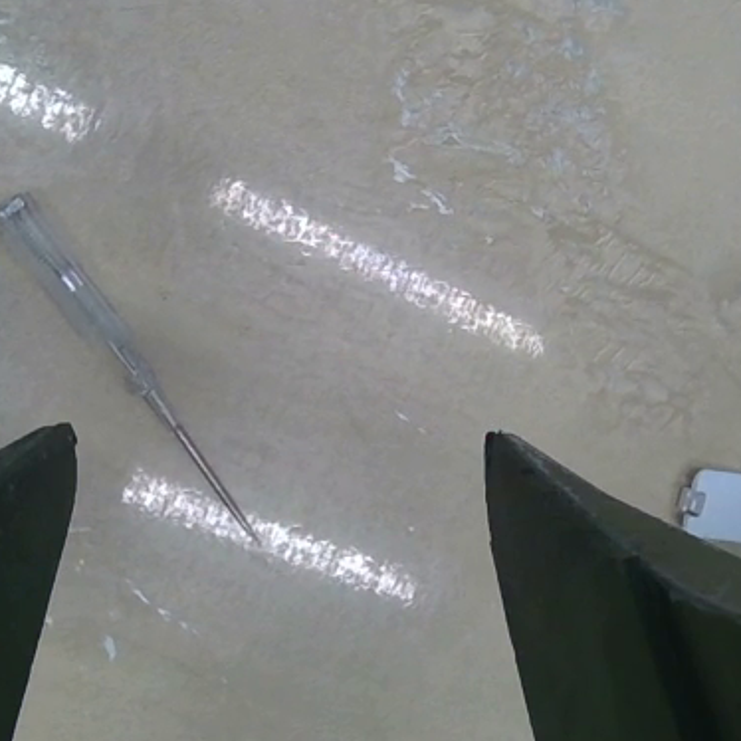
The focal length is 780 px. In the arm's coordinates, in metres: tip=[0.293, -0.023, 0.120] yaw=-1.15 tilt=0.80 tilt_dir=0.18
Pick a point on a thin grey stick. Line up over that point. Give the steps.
Thin grey stick: at (100, 333)
Spot straight below the gripper: (212, 372)
Offset right in the picture: about -0.036 m
Offset up in the picture: about 0.013 m
Picture right, in the arm's axes = (cos(yaw), sin(yaw)) = (cos(-1.15), sin(-1.15)) = (0.408, -0.913)
Picture up, in the arm's axes = (-sin(yaw), cos(yaw)) = (0.913, 0.408)
Move = offset right * picture right + offset up * picture up = -0.036 * (0.408, -0.913) + 0.013 * (0.913, 0.408) = (-0.003, 0.038) m
Goal = tip + move = (0.293, -0.023) + (-0.003, 0.038) = (0.290, 0.015) m
Length of the move = sqrt((-0.003)^2 + 0.038^2) = 0.038 m
Lined up before the move (within 0.02 m)? 0.038 >= 0.02, so no
